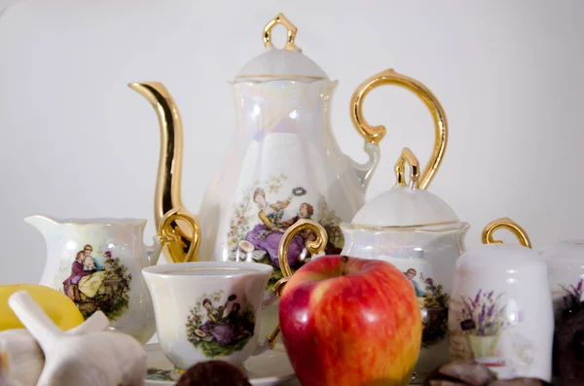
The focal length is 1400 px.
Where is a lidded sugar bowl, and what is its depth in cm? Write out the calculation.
Position in the image: (413, 249)
Edge pixels: (403, 150), (444, 362)
Size in the image = √((444 − 403)² + (362 − 150)²) = 216 px
Real size ≈ 12.4 cm
Distance = focal length × real size ÷ size in the image = 1400 × 12.4 ÷ 216 = 80.4 cm
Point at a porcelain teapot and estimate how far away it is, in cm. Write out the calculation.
Position in the image: (273, 159)
Edge pixels: (185, 247), (383, 72)
Size in the image = √((383 − 185)² + (247 − 72)²) = 264 px
Real size ≈ 17.4 cm
Distance = focal length × real size ÷ size in the image = 1400 × 17.4 ÷ 264 = 92.3 cm
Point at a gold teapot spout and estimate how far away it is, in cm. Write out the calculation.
Position in the image: (171, 175)
Edge pixels: (158, 82), (183, 261)
Size in the image = √((183 − 158)² + (261 − 82)²) = 181 px
Real size ≈ 12.4 cm
Distance = focal length × real size ÷ size in the image = 1400 × 12.4 ÷ 181 = 95.9 cm
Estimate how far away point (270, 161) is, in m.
0.91
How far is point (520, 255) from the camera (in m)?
0.76
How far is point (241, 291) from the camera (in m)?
0.79
